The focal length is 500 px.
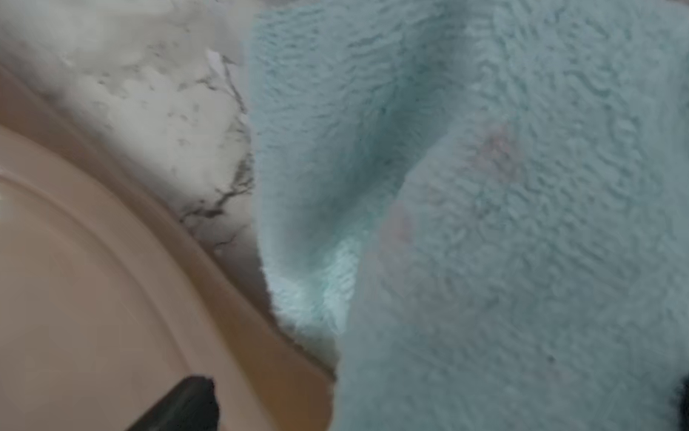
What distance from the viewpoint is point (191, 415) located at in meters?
0.095

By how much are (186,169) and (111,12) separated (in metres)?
0.041

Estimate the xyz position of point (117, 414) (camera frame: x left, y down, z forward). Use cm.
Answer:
(6.3, 5.1, 16.8)

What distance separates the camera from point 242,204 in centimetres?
14.0

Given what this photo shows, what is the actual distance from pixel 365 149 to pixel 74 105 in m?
0.089

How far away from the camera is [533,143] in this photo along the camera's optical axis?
0.080 metres

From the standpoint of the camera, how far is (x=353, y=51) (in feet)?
0.291

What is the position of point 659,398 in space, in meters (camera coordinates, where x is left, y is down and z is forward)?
(-0.056, 0.030, 0.086)

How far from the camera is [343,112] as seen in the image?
94 mm

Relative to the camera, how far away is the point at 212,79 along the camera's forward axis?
13.0 cm

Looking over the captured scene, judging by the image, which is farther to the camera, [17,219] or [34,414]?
[34,414]

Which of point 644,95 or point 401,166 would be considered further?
point 401,166

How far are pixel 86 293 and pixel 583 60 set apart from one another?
143 millimetres

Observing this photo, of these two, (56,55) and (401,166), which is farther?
(56,55)

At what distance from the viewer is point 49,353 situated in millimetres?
167

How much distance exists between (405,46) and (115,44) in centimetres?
8.5

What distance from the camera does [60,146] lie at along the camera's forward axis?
5.63 inches

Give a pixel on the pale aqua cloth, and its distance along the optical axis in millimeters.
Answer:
[524,185], 81 millimeters
